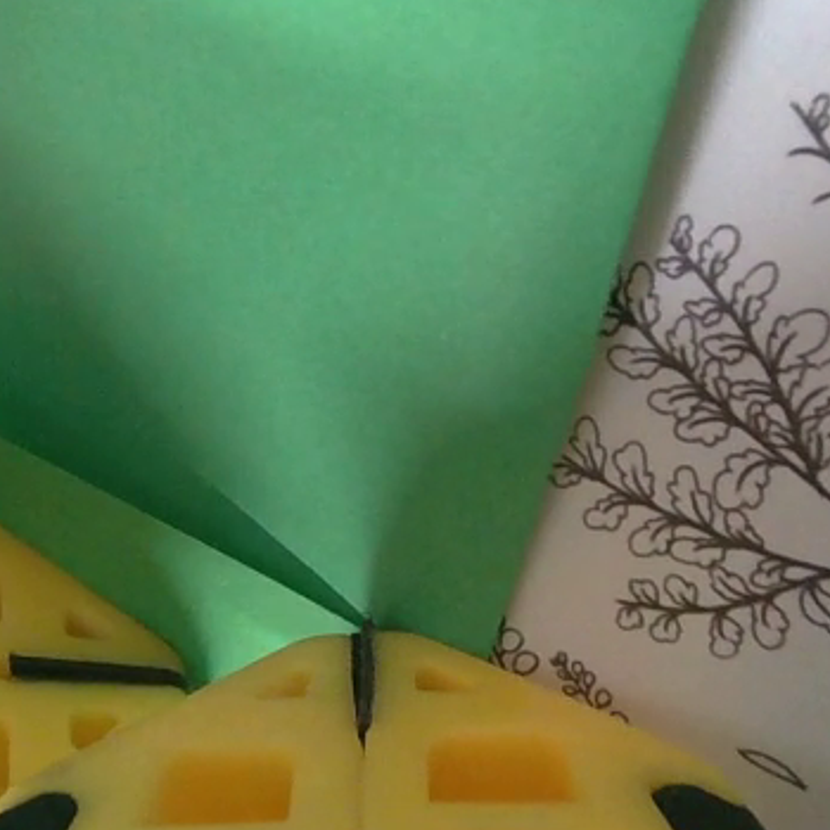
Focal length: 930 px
sideways alignment to the green paper seen at (304,46): 0.5 cm left
approach-axis distance from the gripper tips to the green paper seen at (304,46): 1.7 cm
the green paper seen at (304,46) vertical offset from gripper line, tool frame: 5.9 cm up
